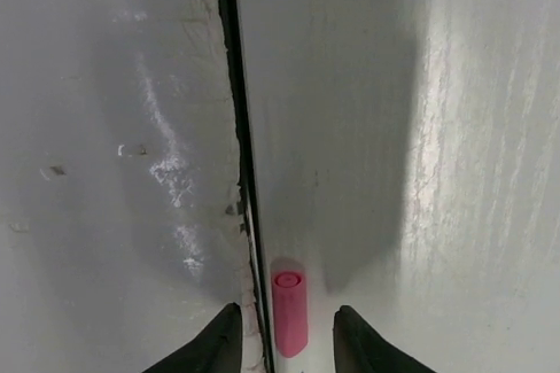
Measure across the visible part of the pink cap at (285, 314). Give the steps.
True size ≈ 1.2 cm
Edge pixels: (273, 315), (306, 313)
Apparent size = √((306 - 273)² + (315 - 313)²) = 33 px
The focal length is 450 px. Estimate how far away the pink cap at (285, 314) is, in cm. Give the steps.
Distance = focal length · true size / apparent size = 450 · 1.2 / 33 = 16.4 cm
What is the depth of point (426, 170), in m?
0.131
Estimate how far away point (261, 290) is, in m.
0.160
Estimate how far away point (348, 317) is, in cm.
12.7
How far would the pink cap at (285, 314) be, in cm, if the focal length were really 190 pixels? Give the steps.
Distance = focal length · true size / apparent size = 190 · 1.2 / 33 = 6.9 cm
